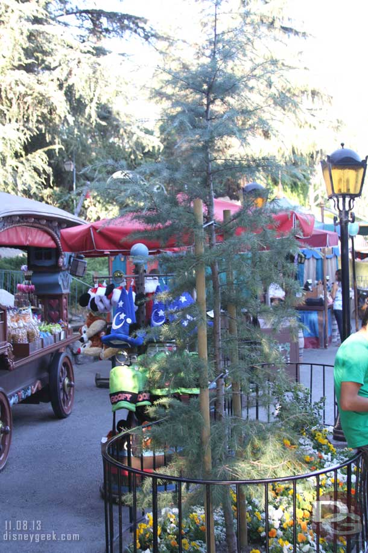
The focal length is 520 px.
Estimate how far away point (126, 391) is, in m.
4.270
